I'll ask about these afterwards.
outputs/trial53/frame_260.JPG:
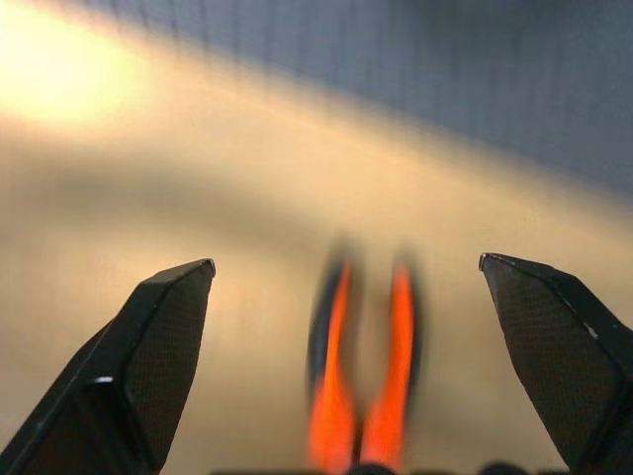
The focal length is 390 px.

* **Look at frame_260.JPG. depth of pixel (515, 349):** 3 inches
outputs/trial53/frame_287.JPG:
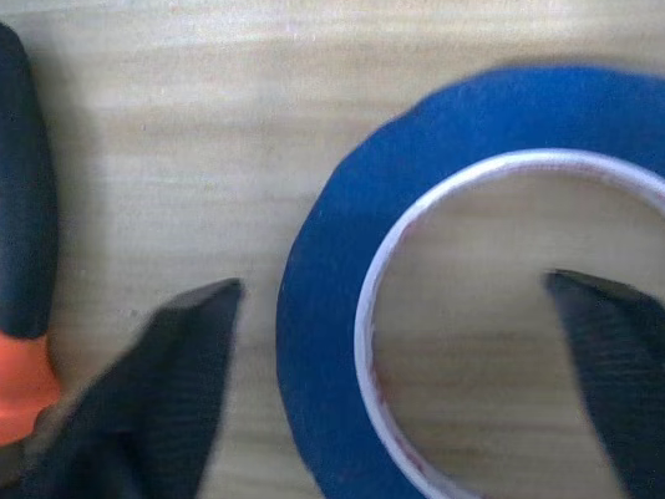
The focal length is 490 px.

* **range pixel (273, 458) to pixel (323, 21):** 4 inches
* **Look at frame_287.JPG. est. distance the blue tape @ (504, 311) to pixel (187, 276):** 3 inches
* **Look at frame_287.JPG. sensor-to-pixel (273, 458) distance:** 5 inches
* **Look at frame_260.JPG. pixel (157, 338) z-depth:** 3 inches
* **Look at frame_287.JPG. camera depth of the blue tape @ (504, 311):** 4 inches
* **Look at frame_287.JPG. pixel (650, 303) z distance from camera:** 3 inches
